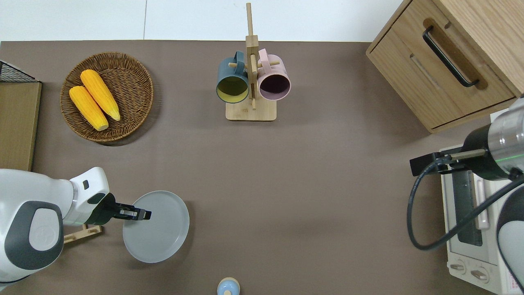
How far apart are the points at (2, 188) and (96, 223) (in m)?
0.195
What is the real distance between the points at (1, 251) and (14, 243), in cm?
1.8
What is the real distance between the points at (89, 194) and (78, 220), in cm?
6.0
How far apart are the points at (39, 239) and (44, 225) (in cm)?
2.3
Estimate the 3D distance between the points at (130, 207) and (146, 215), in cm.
5.9
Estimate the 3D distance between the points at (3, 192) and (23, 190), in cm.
2.7
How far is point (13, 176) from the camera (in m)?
0.468
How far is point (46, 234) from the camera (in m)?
0.463
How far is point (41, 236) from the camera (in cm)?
45.4
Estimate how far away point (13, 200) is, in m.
0.454
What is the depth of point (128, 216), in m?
0.683
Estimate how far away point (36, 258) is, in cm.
44.2
